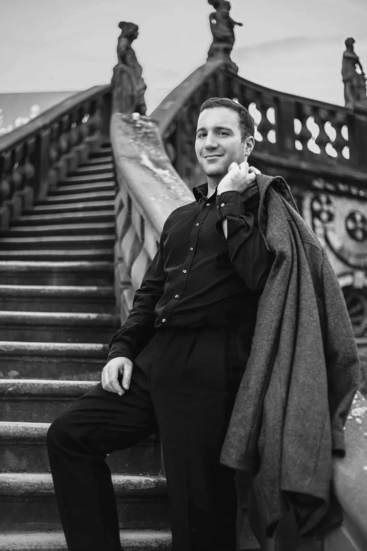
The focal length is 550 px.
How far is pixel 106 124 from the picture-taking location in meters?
8.04

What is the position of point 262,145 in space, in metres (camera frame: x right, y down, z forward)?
(0.99, -1.62, 6.88)

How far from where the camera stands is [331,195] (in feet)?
23.2

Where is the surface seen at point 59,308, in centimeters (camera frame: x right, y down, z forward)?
(-86, 22, 381)

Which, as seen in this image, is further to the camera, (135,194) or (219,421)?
(135,194)

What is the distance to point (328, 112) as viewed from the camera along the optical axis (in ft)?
23.5

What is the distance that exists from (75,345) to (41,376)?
0.26m

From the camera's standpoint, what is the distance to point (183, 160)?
5423mm

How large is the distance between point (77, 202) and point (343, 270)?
340 cm

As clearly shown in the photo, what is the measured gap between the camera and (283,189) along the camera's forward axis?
1637 mm

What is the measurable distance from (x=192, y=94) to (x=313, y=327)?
487 centimetres

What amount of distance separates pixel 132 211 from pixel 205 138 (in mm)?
1609

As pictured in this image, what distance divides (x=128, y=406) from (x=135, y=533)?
0.69 metres

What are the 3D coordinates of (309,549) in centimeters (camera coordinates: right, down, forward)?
(32, 70, 140)

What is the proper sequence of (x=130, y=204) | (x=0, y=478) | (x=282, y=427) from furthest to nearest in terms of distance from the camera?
(x=130, y=204) > (x=0, y=478) > (x=282, y=427)

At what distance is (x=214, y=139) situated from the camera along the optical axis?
176 centimetres

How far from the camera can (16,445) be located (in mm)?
2304

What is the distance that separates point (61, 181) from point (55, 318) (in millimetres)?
3329

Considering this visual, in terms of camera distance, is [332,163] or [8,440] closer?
[8,440]

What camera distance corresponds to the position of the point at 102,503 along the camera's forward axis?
1.56 metres

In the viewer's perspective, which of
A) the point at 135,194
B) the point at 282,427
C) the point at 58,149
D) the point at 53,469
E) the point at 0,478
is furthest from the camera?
the point at 58,149

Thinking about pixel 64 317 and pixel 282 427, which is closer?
pixel 282 427

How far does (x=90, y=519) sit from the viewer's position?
5.08 ft
